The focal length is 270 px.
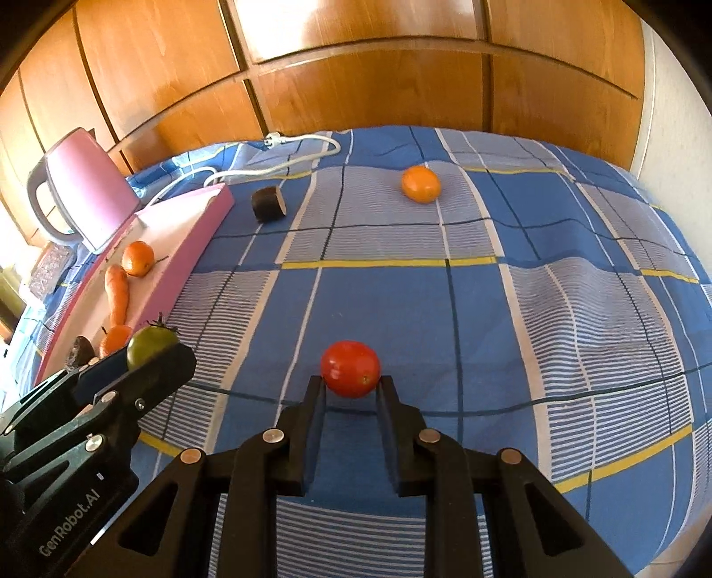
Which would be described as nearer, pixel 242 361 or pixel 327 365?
pixel 327 365

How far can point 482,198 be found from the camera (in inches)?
8.70

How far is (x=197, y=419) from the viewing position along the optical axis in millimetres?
138

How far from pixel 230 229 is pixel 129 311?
0.454ft

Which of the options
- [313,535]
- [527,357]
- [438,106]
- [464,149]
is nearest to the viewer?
[313,535]

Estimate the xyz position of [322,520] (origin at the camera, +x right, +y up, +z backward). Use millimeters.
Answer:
(-12, -96, -98)

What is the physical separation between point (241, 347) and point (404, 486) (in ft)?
0.45

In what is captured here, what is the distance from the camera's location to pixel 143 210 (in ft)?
0.99

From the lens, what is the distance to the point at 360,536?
91mm

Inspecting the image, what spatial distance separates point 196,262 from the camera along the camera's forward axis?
23.4 centimetres

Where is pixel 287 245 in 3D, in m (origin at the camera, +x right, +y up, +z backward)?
(-0.053, 0.055, -0.227)

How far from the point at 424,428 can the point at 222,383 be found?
124mm

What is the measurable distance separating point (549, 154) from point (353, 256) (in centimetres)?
34.8

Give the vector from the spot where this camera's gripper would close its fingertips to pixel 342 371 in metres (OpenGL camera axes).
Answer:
(-0.004, 0.011, 0.018)

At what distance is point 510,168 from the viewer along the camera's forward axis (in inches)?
9.95

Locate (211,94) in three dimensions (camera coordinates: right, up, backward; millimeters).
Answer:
(-248, 390, -329)

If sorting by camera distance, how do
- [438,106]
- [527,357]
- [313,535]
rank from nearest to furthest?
[313,535]
[527,357]
[438,106]

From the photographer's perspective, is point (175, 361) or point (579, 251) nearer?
point (175, 361)

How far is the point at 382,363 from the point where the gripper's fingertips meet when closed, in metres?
0.03

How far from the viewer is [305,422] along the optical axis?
8.5cm

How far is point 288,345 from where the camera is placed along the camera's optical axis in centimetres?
16.4

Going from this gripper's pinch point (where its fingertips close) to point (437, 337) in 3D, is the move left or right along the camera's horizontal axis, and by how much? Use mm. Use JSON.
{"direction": "right", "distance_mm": 49}

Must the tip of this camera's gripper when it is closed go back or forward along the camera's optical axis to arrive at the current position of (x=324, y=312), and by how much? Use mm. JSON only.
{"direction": "forward", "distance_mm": 46}

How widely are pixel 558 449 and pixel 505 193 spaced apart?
23.7 cm

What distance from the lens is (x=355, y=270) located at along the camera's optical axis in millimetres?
194

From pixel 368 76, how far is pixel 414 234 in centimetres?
32.2
